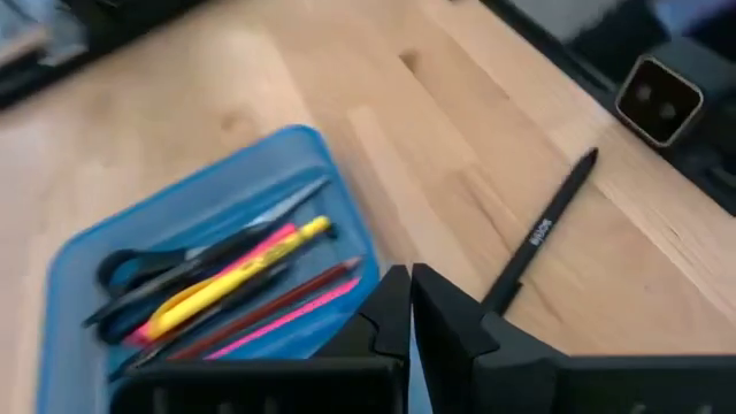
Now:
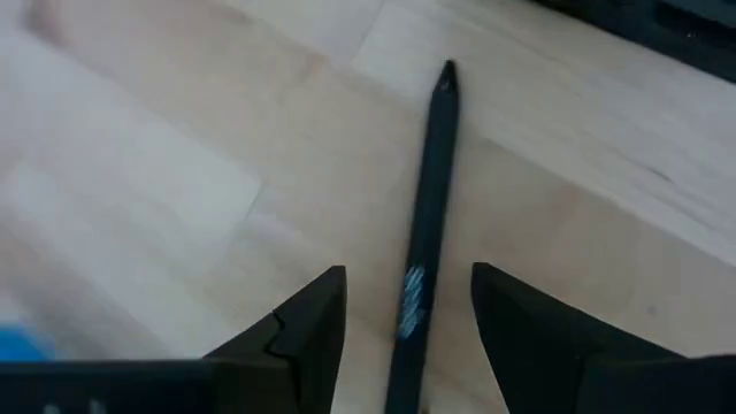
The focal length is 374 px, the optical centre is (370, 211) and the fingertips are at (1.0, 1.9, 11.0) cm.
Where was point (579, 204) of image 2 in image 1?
[629, 232]
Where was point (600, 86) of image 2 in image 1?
[663, 188]
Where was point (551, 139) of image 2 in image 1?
[628, 199]
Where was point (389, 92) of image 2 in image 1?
[559, 150]
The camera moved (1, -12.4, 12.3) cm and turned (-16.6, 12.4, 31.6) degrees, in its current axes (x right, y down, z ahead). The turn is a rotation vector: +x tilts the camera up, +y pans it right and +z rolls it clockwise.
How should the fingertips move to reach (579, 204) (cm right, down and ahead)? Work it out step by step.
Same point in image 1: (629, 232)
Lens distortion: small
Without the rotation = (629, 232) rotated by (16.6, -12.4, -31.6) degrees = (486, 16)
Parallax in y = 16 - 204 = -188 px
Pixels from centre = 16 - 211 = -195 px
Depth = (focal length * move down - pixels from centre * move ahead) / parallax = (374 * (-12.4) - (-195) * 12.3) / (-188) = (-4637.6 - (-2398.5)) / (-188) = -2239.1 / (-188) = 11.9 cm
Right of the camera = (x - centre x) * depth / focal length = (579 - 370) * 11.9 / 374 = 6.6 cm
Down from the camera = (y - centre y) * depth / focal length = (204 - 211) * 11.9 / 374 = -0.2 cm
Offset = (right, down, depth) - fingertips = (6.6, -0.2, 11.9) - (1.0, 1.9, 11.0) = (5.6, -2.1, 0.9) cm
Is that point where the fingertips would close? no
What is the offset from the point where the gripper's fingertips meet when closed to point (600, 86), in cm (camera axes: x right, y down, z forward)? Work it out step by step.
Same point in image 1: (663, 188)
Lens distortion: small
Without the rotation = (663, 188) rotated by (16.6, -12.4, -31.6) degrees = (497, -42)
Parallax in y = -42 - 86 = -128 px
Pixels from centre = -42 - 211 = -253 px
Depth = (focal length * move down - pixels from centre * move ahead) / parallax = (374 * (-12.4) - (-253) * 12.3) / (-128) = (-4637.6 - (-3111.9)) / (-128) = -1525.7 / (-128) = 11.9 cm
Right of the camera = (x - centre x) * depth / focal length = (600 - 370) * 11.9 / 374 = 7.3 cm
Down from the camera = (y - centre y) * depth / focal length = (86 - 211) * 11.9 / 374 = -4.0 cm
Offset = (right, down, depth) - fingertips = (7.3, -4.0, 11.9) - (1.0, 1.9, 11.0) = (6.3, -5.9, 0.9) cm
Is that point where the fingertips would close? no
